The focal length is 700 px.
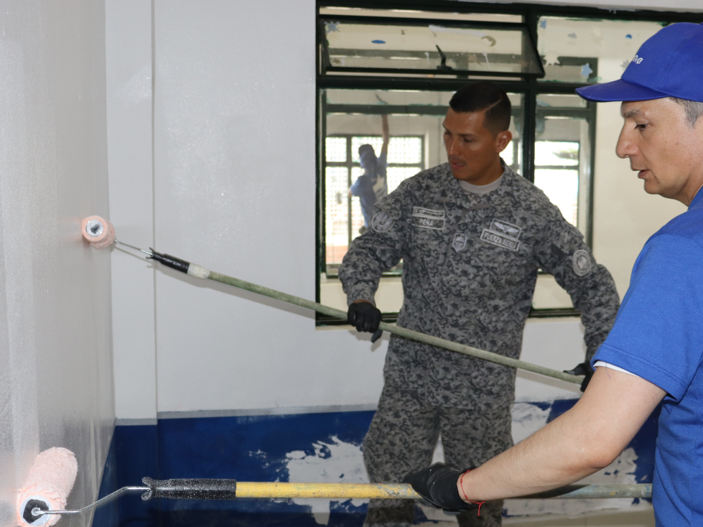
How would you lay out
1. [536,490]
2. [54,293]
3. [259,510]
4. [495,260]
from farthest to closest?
[259,510] → [495,260] → [54,293] → [536,490]

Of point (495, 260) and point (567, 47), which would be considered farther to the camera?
point (567, 47)

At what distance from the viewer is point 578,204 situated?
339cm

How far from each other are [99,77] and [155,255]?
65 cm

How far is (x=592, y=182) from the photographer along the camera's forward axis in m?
3.80

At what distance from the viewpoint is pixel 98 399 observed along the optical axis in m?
2.03

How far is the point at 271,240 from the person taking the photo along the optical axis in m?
2.70

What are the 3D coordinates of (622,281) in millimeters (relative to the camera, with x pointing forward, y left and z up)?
(3747, -1458, -98)

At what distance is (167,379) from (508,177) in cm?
146

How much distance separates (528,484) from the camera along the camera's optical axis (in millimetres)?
1014

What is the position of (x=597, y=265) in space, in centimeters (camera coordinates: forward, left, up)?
(227, -80, -1)

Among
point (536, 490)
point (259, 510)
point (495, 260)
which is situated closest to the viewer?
point (536, 490)

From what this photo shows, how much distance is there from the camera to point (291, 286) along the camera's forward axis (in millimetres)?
2720

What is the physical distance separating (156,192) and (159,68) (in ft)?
1.47

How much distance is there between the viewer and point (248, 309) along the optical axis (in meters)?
2.71

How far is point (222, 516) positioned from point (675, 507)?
6.97 feet

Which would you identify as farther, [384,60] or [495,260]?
[384,60]

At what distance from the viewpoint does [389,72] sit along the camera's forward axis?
2.81 m

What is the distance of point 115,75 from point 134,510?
1572 millimetres

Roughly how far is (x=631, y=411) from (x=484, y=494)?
32cm

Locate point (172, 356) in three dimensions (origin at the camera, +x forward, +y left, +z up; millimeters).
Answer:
(2671, 678, -353)

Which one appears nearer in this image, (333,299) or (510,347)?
(510,347)

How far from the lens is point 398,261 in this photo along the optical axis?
2375mm
